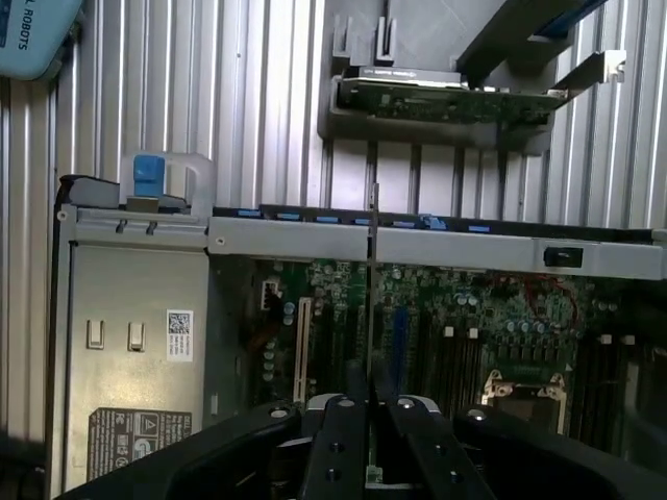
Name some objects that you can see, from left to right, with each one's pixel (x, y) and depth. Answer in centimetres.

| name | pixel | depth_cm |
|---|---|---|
| open computer server chassis | [170, 325] | 20.0 |
| green expansion card | [381, 93] | 29.4 |
| green expansion card | [455, 339] | 35.3 |

